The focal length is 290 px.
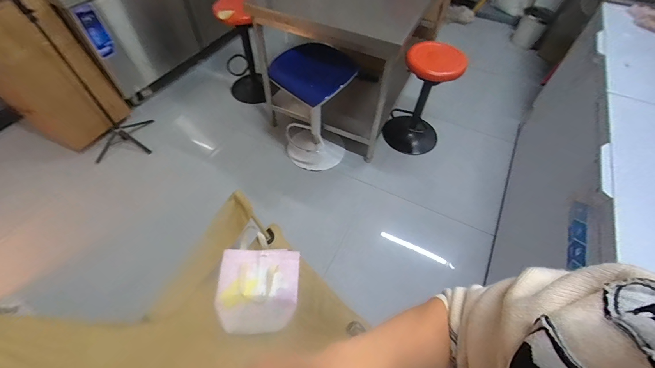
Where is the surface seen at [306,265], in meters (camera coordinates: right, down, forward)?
(-0.081, 0.310, 1.104)

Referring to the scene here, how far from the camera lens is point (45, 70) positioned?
1488mm

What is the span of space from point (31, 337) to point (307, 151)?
1.301m

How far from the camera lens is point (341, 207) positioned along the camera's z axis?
1.754 metres

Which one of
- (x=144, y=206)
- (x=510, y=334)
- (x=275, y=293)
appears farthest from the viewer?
(x=144, y=206)

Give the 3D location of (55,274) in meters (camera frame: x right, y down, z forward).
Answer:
(-1.223, 0.408, 1.309)

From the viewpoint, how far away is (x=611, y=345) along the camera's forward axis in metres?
0.179

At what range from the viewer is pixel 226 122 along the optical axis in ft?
6.327

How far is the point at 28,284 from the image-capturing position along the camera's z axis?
124.6 cm

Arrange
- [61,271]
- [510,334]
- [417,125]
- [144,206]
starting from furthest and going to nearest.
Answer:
[417,125] → [144,206] → [61,271] → [510,334]

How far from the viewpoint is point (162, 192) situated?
1.633m

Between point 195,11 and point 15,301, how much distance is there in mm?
1845

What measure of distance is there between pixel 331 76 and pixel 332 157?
48.9 cm

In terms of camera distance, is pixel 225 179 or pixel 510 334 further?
pixel 225 179

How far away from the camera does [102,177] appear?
1.660m

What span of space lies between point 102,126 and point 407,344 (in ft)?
6.721

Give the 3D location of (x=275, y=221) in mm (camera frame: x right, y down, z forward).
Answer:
(-295, 213, 1663)

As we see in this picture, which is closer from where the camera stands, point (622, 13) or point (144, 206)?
point (144, 206)

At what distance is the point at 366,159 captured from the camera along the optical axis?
1.826 meters

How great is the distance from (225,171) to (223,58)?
81.8cm

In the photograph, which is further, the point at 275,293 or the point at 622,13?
the point at 622,13

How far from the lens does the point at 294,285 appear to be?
0.979 m

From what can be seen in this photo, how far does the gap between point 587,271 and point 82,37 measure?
2.130 meters
